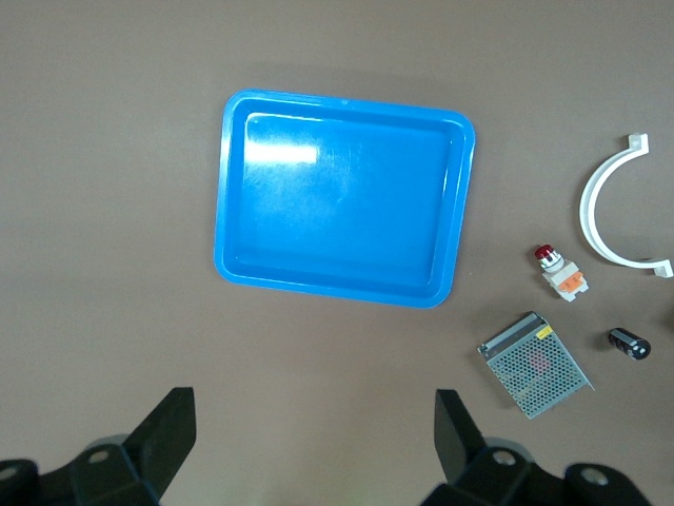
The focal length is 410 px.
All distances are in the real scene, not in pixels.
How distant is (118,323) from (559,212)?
671mm

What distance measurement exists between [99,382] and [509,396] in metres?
0.639

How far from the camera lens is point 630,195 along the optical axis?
1.825ft

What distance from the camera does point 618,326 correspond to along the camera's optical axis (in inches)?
23.09

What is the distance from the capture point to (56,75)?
571 millimetres

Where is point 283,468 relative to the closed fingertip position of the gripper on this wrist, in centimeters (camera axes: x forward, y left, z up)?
(48.8, 8.0, -27.7)

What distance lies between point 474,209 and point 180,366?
1.641ft

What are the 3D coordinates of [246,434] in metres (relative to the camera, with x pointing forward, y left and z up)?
(0.646, 0.148, -0.282)

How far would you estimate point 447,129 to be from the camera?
0.541 meters

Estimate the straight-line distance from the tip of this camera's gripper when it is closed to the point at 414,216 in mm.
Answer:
444

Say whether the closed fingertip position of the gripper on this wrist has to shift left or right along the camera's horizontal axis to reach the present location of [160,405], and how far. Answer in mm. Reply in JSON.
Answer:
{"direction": "left", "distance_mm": 49}

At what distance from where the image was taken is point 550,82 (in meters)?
0.539

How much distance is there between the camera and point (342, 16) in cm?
53.9

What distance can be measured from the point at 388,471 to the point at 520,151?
521 mm

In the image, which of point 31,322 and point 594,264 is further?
point 31,322

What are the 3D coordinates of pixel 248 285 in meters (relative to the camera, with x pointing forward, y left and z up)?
(0.578, 0.131, -0.039)

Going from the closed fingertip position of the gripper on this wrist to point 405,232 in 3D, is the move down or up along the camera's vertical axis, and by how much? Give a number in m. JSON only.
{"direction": "up", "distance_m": 0.098}

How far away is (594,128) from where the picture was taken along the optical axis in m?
0.545

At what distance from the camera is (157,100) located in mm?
569

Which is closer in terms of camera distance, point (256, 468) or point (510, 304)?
point (510, 304)

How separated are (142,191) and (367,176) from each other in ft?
1.069

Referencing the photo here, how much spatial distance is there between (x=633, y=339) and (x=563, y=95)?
0.342 m

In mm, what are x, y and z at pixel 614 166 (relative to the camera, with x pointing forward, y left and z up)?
(533, -361, 120)

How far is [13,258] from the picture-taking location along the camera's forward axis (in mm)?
618
